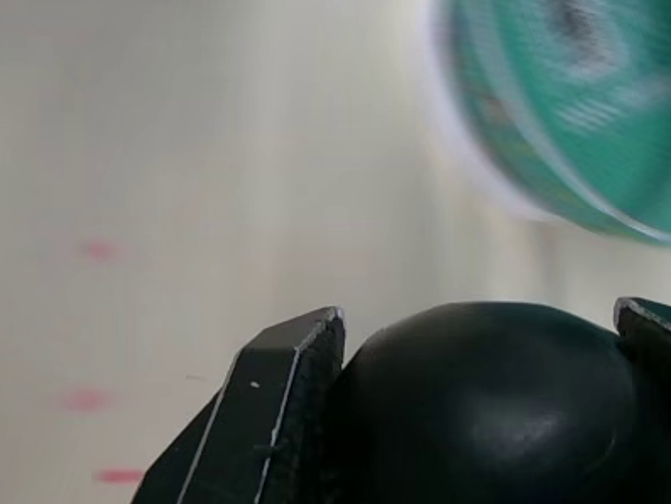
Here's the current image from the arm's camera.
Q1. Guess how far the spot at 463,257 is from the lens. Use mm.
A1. 250

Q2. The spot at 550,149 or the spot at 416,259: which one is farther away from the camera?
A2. spot at 416,259

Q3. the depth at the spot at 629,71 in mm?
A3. 135

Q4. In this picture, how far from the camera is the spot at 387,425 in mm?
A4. 73

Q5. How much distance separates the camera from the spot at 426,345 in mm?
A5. 78

